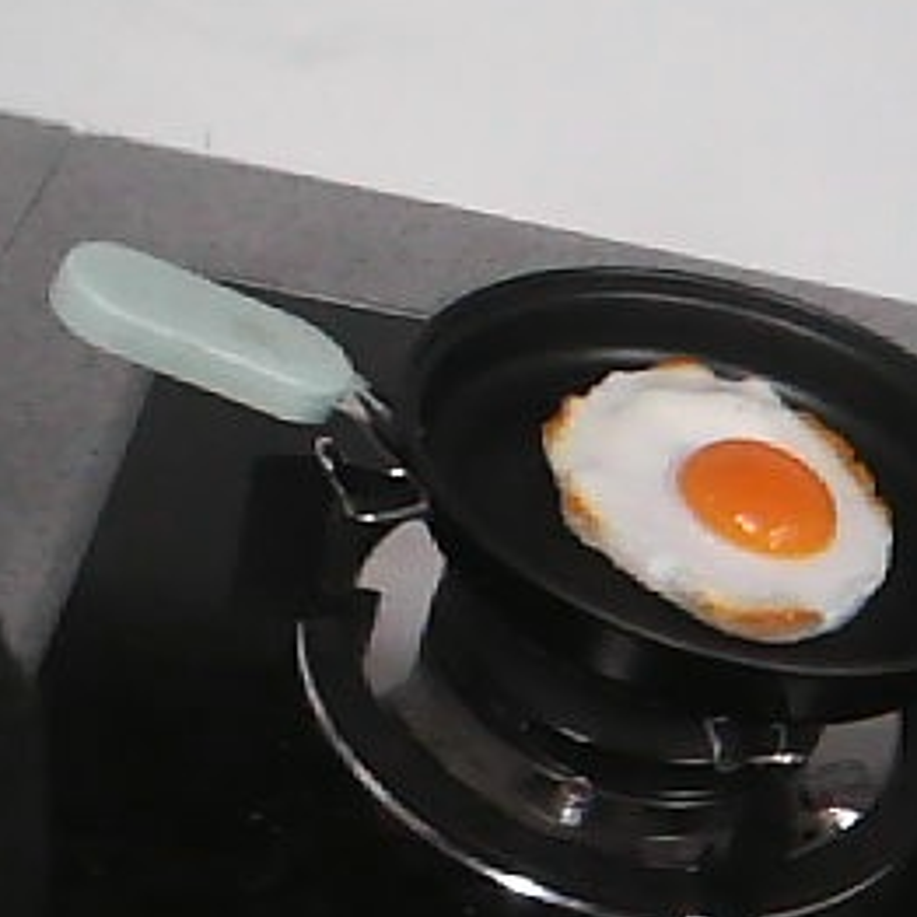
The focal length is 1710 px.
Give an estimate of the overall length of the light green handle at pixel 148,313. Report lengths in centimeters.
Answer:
Approx. 6.4 centimeters.
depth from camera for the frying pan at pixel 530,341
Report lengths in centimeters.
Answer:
Approx. 46.2 centimeters.
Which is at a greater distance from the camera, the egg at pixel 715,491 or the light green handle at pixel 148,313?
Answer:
The egg.
